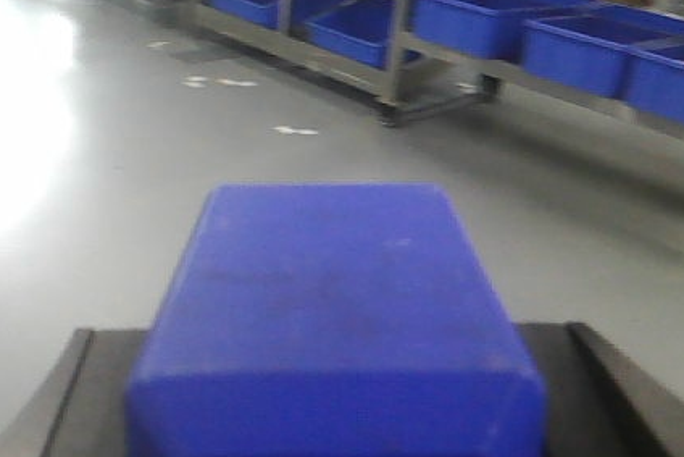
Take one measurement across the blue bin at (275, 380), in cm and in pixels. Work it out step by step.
True span ≈ 4.1 cm
Edges: (129, 380), (541, 380)
Span in the image = 541 - 129 = 412 px
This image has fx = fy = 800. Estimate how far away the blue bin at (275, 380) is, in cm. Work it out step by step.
Depth = focal length · true span / span in the image = 800 · 4.1 / 412 = 8.0 cm
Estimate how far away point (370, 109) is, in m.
3.217
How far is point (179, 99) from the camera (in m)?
3.112
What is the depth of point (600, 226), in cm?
240.6
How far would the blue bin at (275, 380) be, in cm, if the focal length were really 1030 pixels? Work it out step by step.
Depth = focal length · true span / span in the image = 1030 · 4.1 / 412 = 10.2 cm
